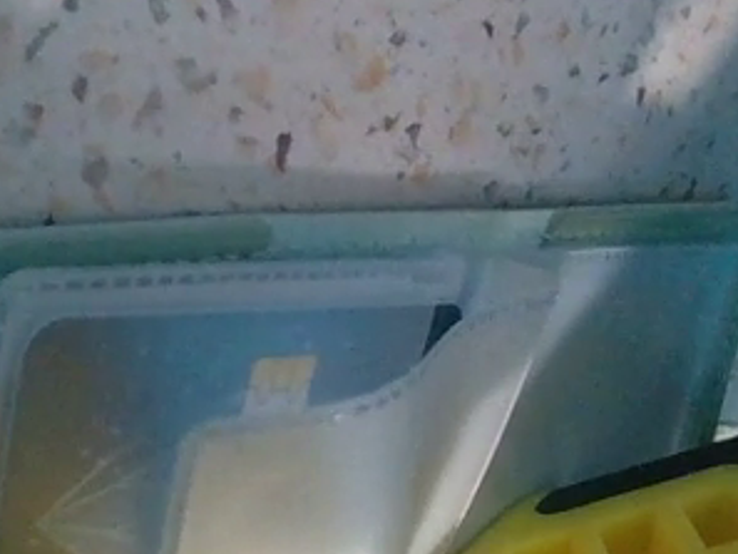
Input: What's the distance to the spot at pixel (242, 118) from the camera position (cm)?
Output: 9 cm
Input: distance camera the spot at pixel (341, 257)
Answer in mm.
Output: 97 mm
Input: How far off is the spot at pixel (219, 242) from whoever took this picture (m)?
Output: 0.09 m
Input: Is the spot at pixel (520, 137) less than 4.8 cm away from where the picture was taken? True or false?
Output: False
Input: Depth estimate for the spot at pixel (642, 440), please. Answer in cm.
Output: 16 cm
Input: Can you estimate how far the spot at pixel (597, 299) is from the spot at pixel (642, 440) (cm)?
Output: 4 cm
